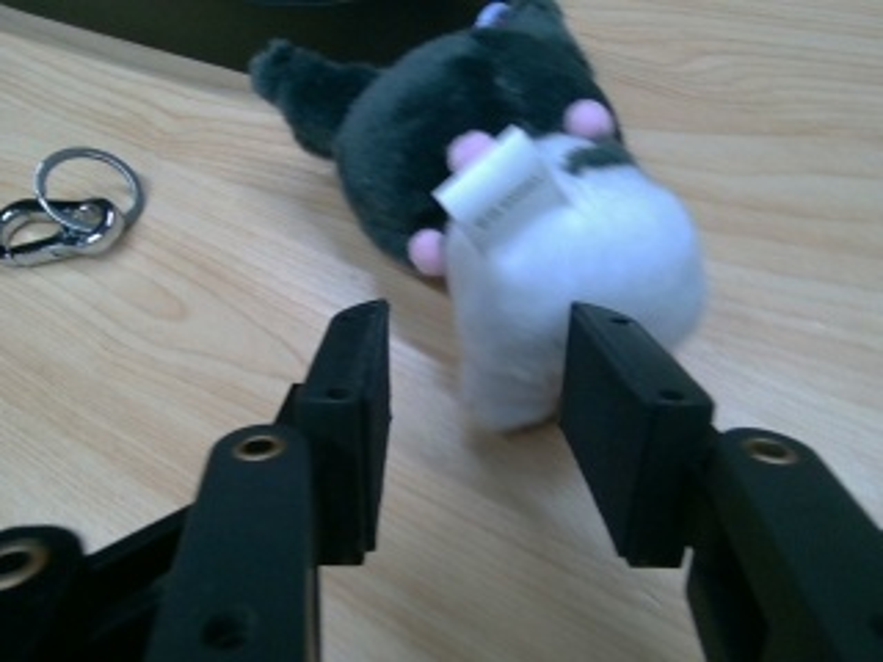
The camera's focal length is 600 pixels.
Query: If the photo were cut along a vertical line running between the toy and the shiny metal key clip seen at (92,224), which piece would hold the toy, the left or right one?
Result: Right
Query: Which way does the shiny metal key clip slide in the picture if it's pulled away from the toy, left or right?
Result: Left
